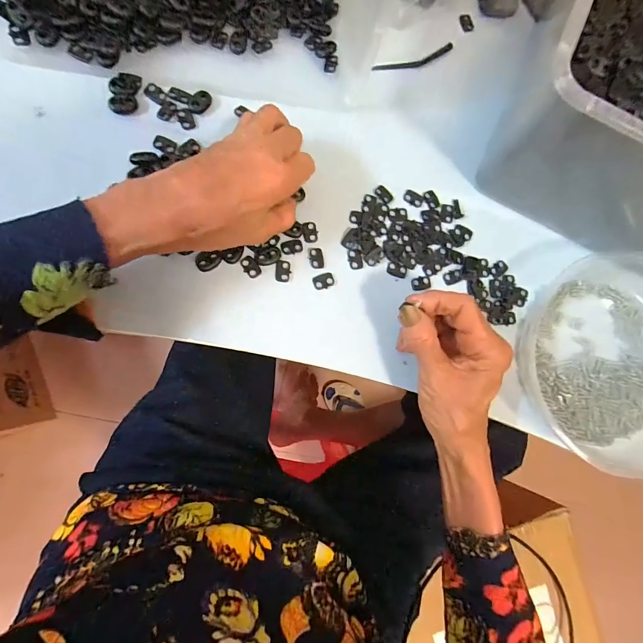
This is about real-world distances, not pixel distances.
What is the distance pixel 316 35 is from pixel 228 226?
22.4 cm

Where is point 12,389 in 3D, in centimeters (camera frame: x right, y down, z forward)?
(-65.7, 14.4, 77.6)

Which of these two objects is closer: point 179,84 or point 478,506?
point 478,506

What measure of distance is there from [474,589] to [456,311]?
215 mm

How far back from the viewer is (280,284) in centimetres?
31.2

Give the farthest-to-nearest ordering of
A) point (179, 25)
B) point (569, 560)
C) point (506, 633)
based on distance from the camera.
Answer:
point (569, 560)
point (179, 25)
point (506, 633)

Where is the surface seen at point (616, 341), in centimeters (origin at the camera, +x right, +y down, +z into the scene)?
(28.2, 1.9, 34.8)

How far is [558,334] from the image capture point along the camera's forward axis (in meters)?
0.342

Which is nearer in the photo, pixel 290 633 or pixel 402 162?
pixel 290 633

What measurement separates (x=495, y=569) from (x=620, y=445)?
0.170 m

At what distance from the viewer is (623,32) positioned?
0.297 meters

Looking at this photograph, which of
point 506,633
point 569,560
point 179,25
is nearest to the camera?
point 506,633

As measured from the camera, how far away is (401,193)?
1.110 feet

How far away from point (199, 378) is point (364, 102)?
1.102ft

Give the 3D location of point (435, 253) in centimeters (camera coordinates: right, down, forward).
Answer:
(10.5, -6.2, 33.6)

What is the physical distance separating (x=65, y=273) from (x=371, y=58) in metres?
0.323

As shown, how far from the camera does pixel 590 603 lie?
0.571m

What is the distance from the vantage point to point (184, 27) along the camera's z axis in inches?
12.06

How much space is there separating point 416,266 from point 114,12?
31.7 cm

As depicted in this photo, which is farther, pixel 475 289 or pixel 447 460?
pixel 475 289

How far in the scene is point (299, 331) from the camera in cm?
31.5

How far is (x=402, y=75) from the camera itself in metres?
0.351

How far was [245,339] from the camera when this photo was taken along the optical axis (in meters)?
0.308
